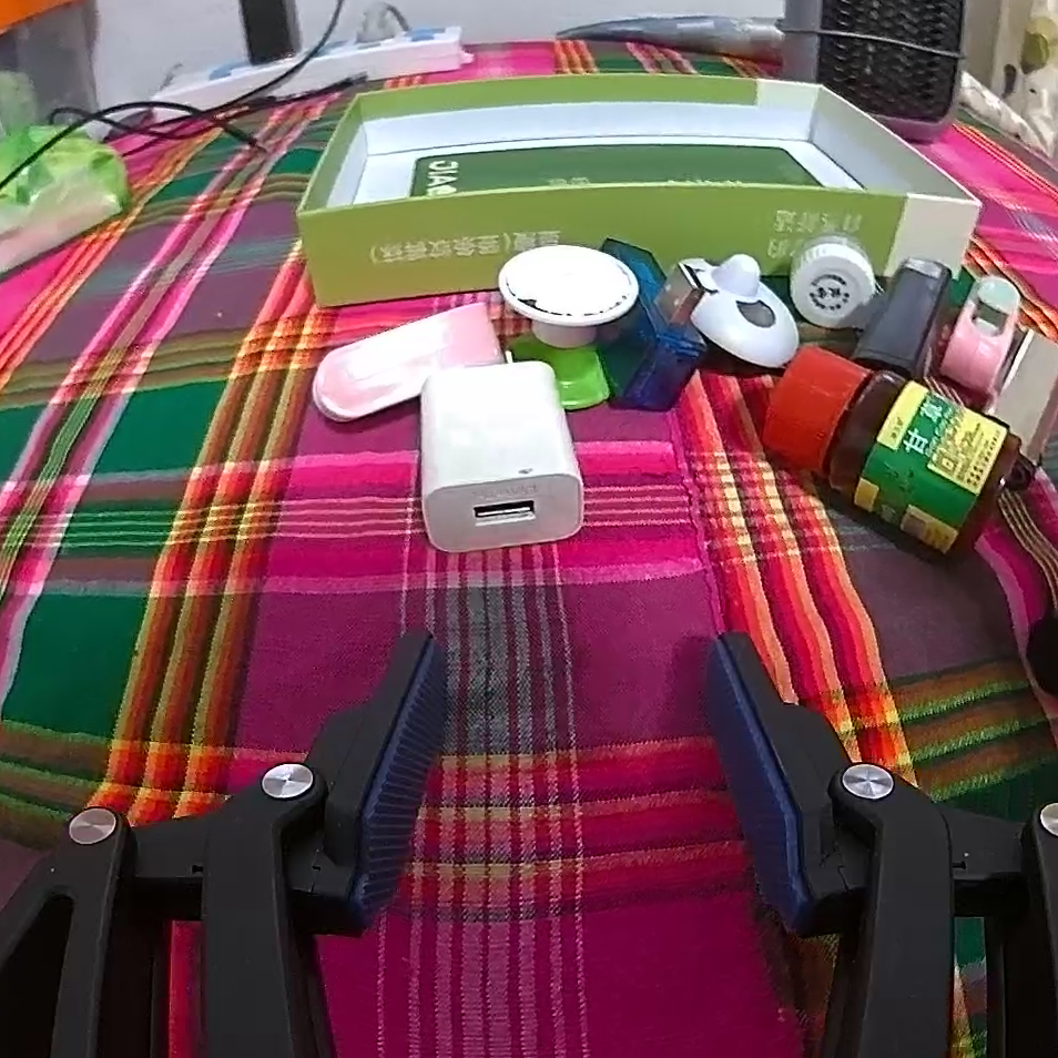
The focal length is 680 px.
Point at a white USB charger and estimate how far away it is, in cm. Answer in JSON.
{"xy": [498, 454], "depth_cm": 13.8}
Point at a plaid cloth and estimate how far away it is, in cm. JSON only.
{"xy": [85, 553], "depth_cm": 14.1}
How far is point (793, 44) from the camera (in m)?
0.326
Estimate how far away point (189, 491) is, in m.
0.156
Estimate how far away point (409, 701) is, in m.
0.097
